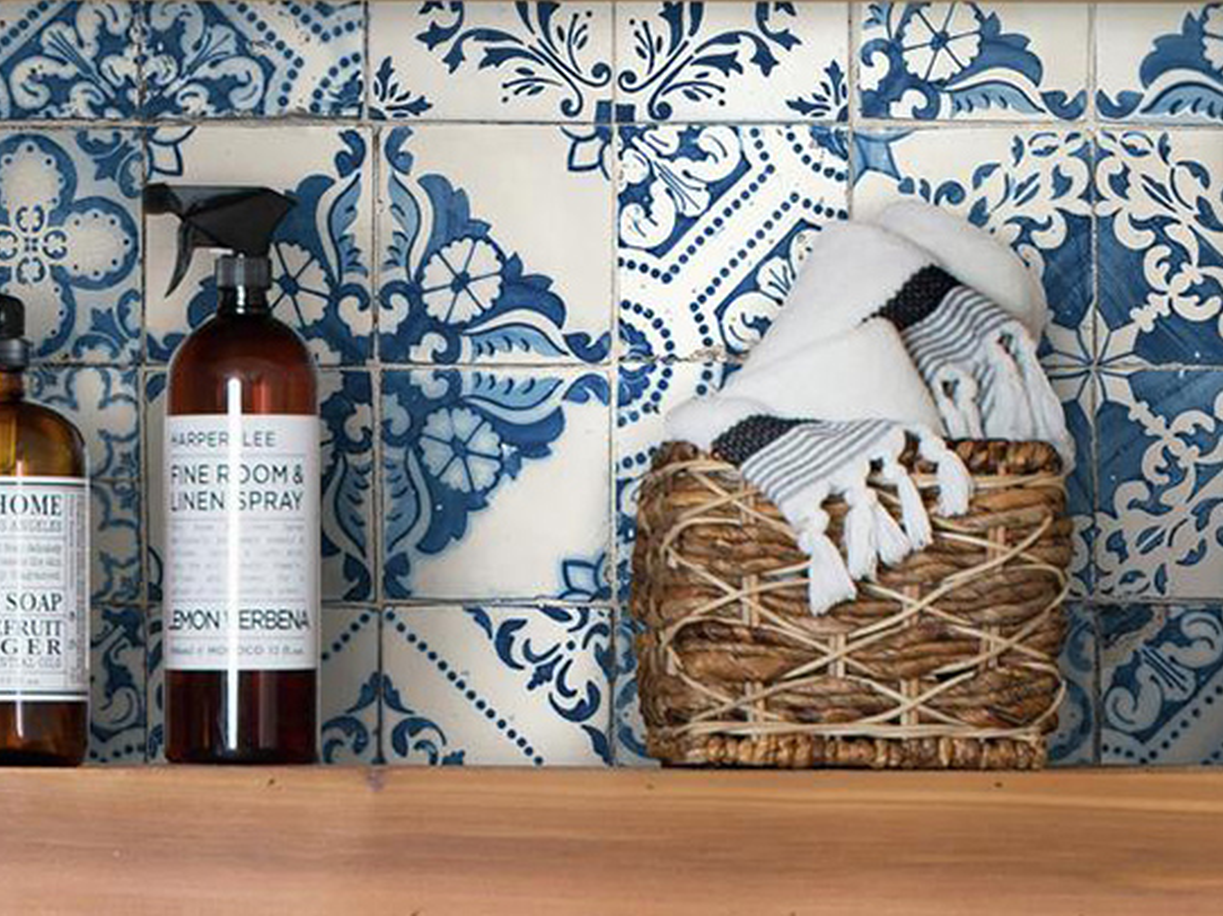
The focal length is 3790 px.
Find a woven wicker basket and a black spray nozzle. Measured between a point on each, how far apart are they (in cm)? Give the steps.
Woven wicker basket: pixel (867, 650), depth ~ 153.1 cm
Black spray nozzle: pixel (222, 224), depth ~ 161.3 cm
Gap across the image ~ 31.7 cm
Depth gap = 161.3 - 153.1 = 8.2 cm
Total distance = sqrt(gap across the image**2 + depth gap**2) = sqrt(31.7**2 + 8.2**2) = 32.7 cm
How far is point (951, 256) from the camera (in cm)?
164.8
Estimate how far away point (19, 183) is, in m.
1.709
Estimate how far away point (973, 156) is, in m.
1.719
